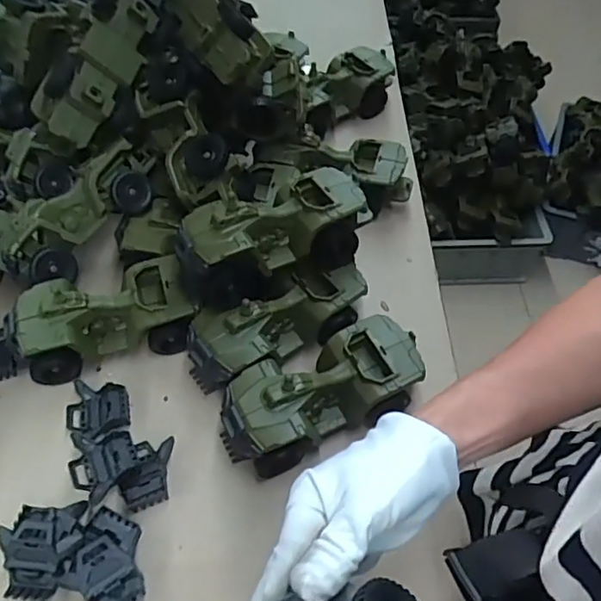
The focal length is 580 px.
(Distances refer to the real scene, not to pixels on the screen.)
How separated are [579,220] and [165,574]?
1.35 meters

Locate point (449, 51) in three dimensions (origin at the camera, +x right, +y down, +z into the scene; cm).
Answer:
(40.0, -66.8, 154.9)

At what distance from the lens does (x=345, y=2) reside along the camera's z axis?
116.1 centimetres

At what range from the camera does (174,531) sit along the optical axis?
489 millimetres

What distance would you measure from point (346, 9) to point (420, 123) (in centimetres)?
37.9

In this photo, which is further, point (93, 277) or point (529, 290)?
point (529, 290)

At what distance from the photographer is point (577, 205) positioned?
144.9cm

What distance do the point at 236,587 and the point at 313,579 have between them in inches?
8.45

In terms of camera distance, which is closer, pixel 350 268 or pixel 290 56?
pixel 350 268

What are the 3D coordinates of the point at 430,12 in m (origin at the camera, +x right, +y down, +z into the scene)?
(0.362, -0.804, 1.613)

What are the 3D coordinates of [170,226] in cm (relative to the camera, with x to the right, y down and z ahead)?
(-13.6, -7.7, 60.2)

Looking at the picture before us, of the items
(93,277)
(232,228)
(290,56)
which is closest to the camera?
(232,228)

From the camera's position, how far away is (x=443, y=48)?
154.9 centimetres

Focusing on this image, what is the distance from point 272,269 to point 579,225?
3.870 feet

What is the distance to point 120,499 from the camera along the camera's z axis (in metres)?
0.48

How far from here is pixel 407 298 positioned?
25.28 inches

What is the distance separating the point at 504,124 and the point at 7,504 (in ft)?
4.41

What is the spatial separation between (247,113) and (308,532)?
475 millimetres

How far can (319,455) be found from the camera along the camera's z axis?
20.97 inches

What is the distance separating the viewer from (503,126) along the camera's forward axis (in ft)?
4.67

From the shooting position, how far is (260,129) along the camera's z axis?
26.20 inches

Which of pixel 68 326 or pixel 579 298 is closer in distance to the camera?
pixel 579 298

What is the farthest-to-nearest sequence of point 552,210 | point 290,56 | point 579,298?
1. point 552,210
2. point 290,56
3. point 579,298
